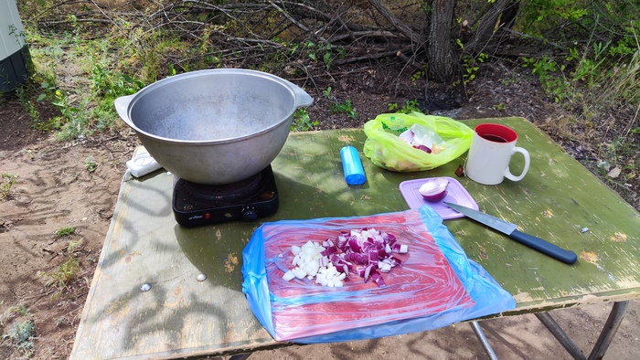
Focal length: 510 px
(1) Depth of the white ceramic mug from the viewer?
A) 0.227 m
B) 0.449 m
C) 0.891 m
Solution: C) 0.891 m
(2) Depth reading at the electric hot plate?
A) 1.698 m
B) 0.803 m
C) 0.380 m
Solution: B) 0.803 m
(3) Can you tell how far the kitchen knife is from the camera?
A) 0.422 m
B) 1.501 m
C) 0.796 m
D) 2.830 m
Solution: C) 0.796 m
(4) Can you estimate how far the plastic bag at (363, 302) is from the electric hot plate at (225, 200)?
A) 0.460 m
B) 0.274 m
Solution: B) 0.274 m
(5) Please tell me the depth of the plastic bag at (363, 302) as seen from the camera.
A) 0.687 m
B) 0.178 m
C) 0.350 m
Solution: A) 0.687 m
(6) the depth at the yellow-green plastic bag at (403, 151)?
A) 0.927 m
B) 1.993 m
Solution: A) 0.927 m
